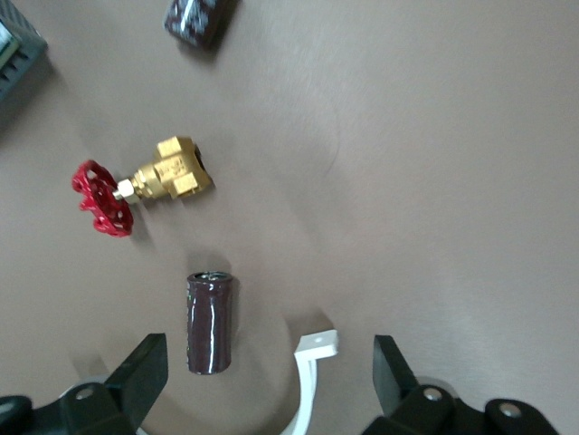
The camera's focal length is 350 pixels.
Input: Report the depth value at the electrolytic capacitor seen at (208,322).
Output: 0.224m
Input: What's the z-distance of the red handwheel seen at (110,210) from the camera?
Output: 0.216m
Input: How far off is the spot at pixel (189,77) from whoever took this picture?
Output: 0.236m
Input: What's the spatial distance between the electrolytic capacitor seen at (208,322) and the red handwheel seen at (110,210)?
Output: 0.092m
